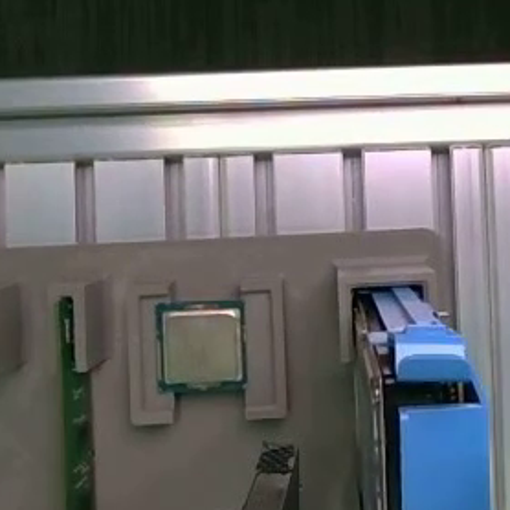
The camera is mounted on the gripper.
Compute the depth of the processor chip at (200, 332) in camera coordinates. 11.8 in
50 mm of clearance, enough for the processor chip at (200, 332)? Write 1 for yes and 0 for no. 1
